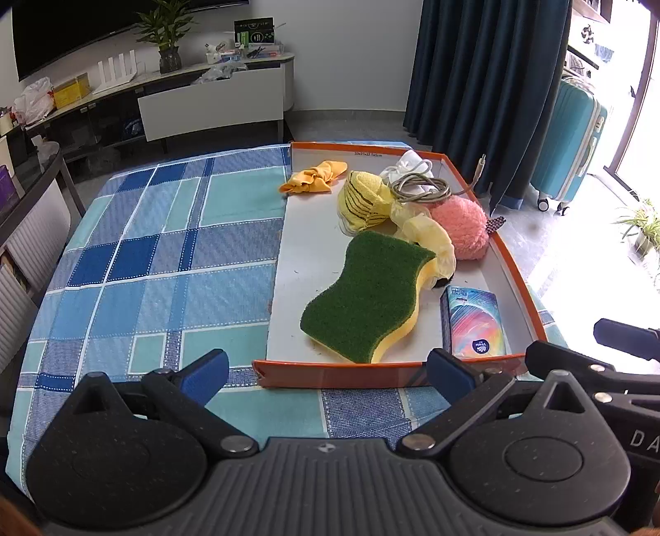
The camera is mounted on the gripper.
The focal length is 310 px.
Between the pink plush toy and the green scouring sponge, the one that lies farther from the camera is the pink plush toy.
The maximum extent of the green scouring sponge is roughly 10.2cm.
A grasp on the green scouring sponge requires a jaw opening of about 6.9cm.
From the lens, the blue checked cloth is about 29.4cm away.
